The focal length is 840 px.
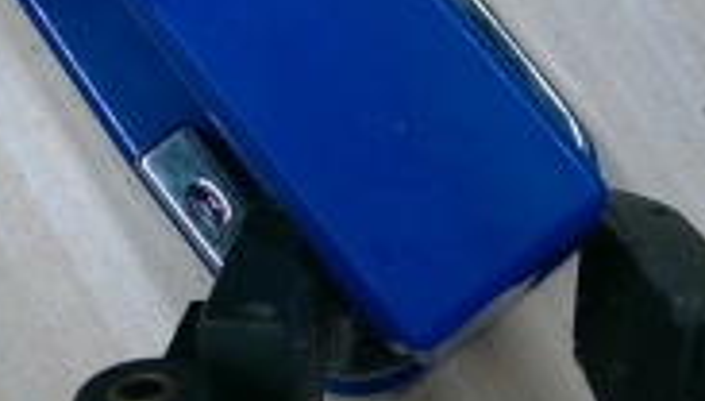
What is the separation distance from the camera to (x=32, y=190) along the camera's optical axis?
13.5 centimetres

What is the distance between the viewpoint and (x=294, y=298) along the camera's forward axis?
2.91 inches

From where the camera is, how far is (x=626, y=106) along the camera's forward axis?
0.13m

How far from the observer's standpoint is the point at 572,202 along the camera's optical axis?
70mm

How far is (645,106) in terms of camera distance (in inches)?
5.21

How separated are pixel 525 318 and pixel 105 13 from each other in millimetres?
76

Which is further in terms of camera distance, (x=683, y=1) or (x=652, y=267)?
(x=683, y=1)

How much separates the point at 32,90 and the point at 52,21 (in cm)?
3.3

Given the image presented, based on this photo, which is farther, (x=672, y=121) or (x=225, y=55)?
(x=672, y=121)

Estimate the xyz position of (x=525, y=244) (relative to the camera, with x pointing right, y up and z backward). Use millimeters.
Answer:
(15, -4, -70)

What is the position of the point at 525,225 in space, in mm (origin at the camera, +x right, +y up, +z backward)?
(15, -2, -70)

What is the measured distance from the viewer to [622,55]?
0.436 ft

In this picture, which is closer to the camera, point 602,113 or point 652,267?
point 652,267

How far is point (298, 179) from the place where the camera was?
0.07 metres

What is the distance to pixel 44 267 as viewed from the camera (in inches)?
5.29

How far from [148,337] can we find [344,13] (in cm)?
7.8

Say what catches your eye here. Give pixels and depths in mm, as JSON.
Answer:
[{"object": "stapler", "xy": [302, 32], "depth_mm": 73}]
